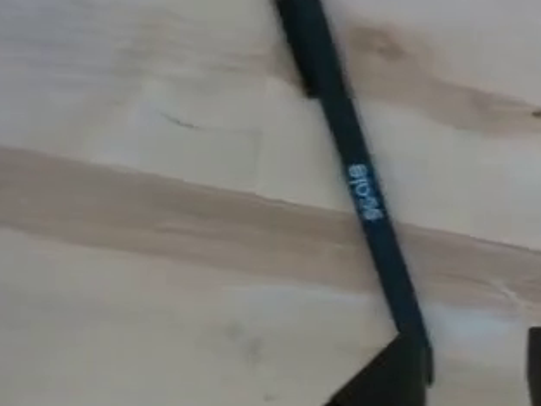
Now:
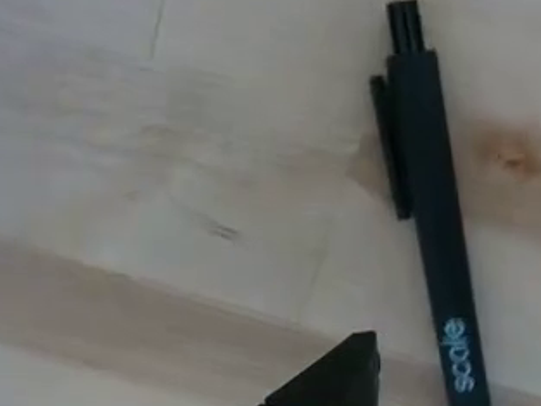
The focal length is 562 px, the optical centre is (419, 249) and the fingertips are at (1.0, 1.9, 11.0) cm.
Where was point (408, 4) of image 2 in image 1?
out of view
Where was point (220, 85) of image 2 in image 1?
[168, 14]
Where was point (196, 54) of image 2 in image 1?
out of view
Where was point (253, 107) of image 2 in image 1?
[193, 28]
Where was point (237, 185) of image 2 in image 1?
[191, 88]
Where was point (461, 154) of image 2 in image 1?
[343, 47]
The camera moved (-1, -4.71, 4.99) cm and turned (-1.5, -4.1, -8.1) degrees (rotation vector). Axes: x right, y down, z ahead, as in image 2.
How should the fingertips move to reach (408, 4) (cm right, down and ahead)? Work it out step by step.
In image 1: out of view, so can't triangulate
Estimated depth ≈ 10.4 cm
Right of the camera = (x - centre x) · depth / focal length = (408 - 419) · 10.4 / 562 = -0.2 cm
Down from the camera = (y - centre y) · depth / focal length = (4 - 249) · 10.4 / 562 = -4.5 cm
Offset = (right, down, depth) - fingertips = (-0.2, -4.5, 10.4) - (1.0, 1.9, 11.0) = (-1.2, -6.4, -0.6) cm
Is that point where the fingertips would close? no
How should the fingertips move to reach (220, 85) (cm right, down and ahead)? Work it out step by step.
In image 1: (168, 14)
Lens distortion: small
Without the rotation = (168, 14) rotated by (1.5, 4.1, 8.1) degrees = (248, -27)
Disparity in y = -27 - 85 = -112 px
Pixels from centre = -27 - 249 = -276 px
Depth = (focal length · move down - pixels from centre · move ahead) / disparity = (562 · (-4.71) - (-276) · 4.99) / (-112) = (-2647.02 - (-1377.24)) / (-112) = -1269.78 / (-112) = 11.3 cm
Right of the camera = (x - centre x) · depth / focal length = (220 - 419) · 11.3 / 562 = -4.0 cm
Down from the camera = (y - centre y) · depth / focal length = (85 - 249) · 11.3 / 562 = -3.3 cm
Offset = (right, down, depth) - fingertips = (-4.0, -3.3, 11.3) - (1.0, 1.9, 11.0) = (-5.0, -5.2, 0.3) cm
Is that point where the fingertips would close? no
